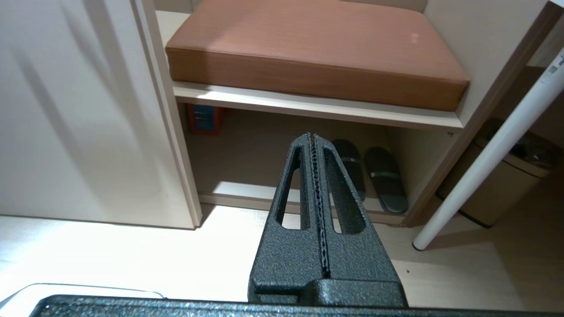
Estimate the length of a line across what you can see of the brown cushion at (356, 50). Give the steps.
True size ≈ 67.4 cm
Edges: (176, 31), (457, 62)
Size in pixels = √((457 − 176)² + (62 − 31)²) = 283 px
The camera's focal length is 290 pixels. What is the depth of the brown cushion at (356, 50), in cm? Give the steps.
Distance = focal length × true size / size in pixels = 290 × 67.4 / 283 = 69.1 cm
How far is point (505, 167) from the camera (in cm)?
83.2
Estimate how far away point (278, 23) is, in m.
0.754
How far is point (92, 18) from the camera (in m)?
0.454
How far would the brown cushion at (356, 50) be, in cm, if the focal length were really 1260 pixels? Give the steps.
Distance = focal length × true size / size in pixels = 1260 × 67.4 / 283 = 300.1 cm
